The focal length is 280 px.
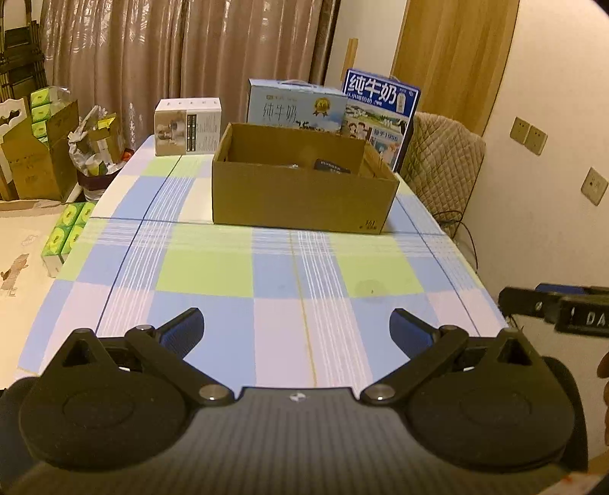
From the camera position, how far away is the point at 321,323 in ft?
1.239

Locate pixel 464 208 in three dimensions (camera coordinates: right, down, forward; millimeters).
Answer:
(707, -141, 1058)

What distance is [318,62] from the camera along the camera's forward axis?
1.352 metres

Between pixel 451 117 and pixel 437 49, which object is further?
pixel 451 117

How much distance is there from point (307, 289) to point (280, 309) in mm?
57

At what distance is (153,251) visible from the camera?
426mm

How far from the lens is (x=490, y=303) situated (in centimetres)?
44.7

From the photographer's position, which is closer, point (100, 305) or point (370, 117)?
point (100, 305)

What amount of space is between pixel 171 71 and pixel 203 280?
1389 millimetres

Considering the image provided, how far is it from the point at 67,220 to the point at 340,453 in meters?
0.962

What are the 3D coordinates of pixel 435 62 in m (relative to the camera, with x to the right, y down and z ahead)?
(0.457, -0.595, 0.726)

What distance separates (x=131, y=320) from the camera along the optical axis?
1.057 ft

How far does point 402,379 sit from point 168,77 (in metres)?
1.691

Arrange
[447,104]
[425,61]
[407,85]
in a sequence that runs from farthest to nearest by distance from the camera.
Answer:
[447,104] > [425,61] > [407,85]

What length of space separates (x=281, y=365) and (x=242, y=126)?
1.611 ft

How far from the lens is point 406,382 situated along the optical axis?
0.063m

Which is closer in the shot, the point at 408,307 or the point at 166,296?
the point at 166,296

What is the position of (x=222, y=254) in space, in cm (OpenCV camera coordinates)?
(-12.1, 1.9, 44.9)

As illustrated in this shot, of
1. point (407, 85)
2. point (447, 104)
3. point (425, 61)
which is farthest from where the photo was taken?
point (447, 104)

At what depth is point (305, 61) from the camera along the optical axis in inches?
51.85

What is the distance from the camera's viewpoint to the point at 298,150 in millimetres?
635

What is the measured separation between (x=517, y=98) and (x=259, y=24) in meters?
1.291

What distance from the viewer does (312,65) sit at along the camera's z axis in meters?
1.365
